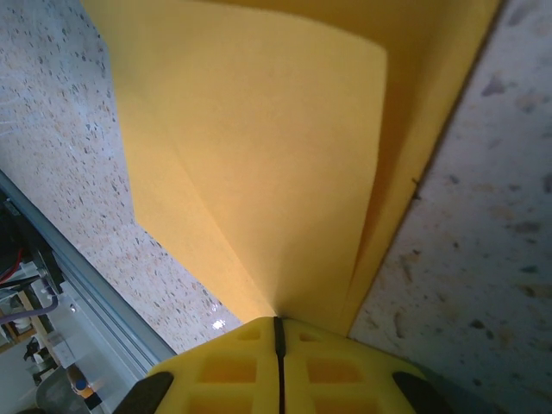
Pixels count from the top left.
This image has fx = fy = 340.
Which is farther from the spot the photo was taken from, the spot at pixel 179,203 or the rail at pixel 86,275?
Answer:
rail at pixel 86,275
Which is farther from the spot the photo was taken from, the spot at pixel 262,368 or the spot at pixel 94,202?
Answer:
spot at pixel 94,202
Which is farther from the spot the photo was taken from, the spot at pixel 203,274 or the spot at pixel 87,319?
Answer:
spot at pixel 87,319
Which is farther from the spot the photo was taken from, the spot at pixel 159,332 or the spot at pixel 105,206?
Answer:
spot at pixel 159,332
